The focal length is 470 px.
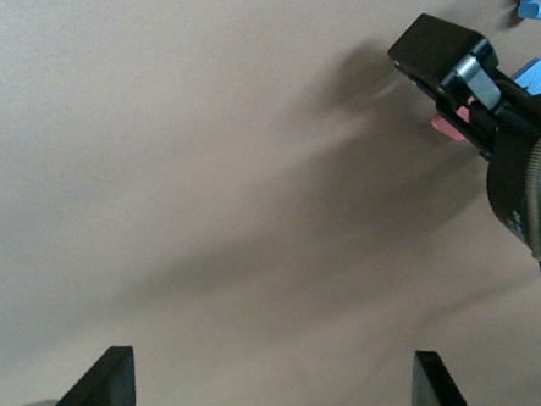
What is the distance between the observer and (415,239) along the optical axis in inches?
14.14

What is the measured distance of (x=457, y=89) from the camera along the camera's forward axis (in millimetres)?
203

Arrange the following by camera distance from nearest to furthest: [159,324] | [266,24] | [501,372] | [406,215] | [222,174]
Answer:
1. [266,24]
2. [222,174]
3. [406,215]
4. [159,324]
5. [501,372]

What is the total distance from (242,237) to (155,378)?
150mm

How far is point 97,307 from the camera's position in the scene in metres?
0.36

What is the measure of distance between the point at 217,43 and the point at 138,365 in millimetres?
260

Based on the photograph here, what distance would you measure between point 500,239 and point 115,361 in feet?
1.05

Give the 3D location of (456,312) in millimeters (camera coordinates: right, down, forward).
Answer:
(159, 94, 395)

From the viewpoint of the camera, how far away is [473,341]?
0.41 metres

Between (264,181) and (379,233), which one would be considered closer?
(264,181)

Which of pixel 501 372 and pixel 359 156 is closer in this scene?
pixel 359 156

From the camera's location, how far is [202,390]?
16.06 inches

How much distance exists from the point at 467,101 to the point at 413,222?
15.7 centimetres

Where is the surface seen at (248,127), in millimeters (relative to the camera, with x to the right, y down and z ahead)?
(-14, -49, 310)

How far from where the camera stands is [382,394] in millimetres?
429

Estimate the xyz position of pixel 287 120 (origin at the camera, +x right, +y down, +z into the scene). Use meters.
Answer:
(0.011, -0.054, 0.310)

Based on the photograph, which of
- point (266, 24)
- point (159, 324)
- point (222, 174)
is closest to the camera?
point (266, 24)

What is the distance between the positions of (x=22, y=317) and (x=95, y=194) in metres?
0.12

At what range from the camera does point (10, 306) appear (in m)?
0.36

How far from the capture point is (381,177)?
334mm

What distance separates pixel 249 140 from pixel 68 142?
0.372 ft

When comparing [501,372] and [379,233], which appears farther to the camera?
[501,372]

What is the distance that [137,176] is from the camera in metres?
0.32
